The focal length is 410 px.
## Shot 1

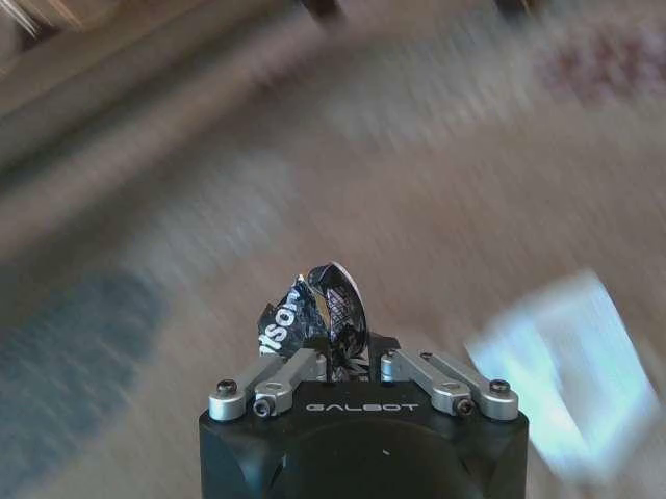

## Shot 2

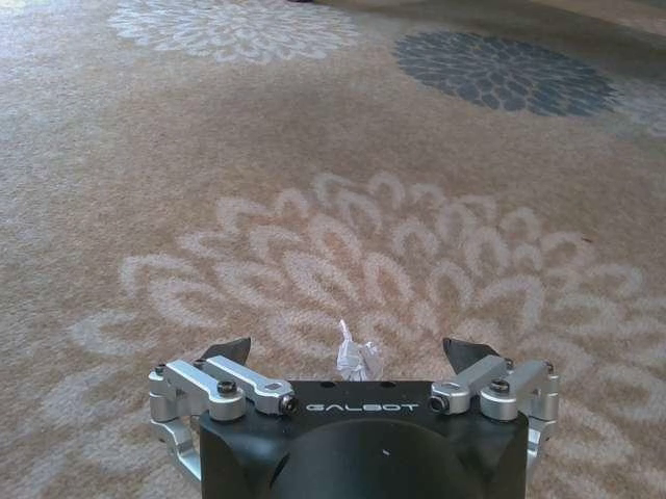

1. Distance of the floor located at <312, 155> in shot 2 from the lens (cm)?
Approximately 44.5 centimetres.
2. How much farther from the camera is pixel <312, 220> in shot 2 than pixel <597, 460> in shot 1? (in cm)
10.6 centimetres.
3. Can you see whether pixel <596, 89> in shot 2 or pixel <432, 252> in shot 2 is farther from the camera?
Pixel <596, 89> in shot 2.
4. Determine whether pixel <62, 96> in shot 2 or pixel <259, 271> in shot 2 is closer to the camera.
Pixel <259, 271> in shot 2.
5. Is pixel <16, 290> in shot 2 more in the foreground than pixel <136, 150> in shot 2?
Yep.
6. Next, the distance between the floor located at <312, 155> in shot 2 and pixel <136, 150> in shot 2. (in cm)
Approximately 18.4 centimetres.
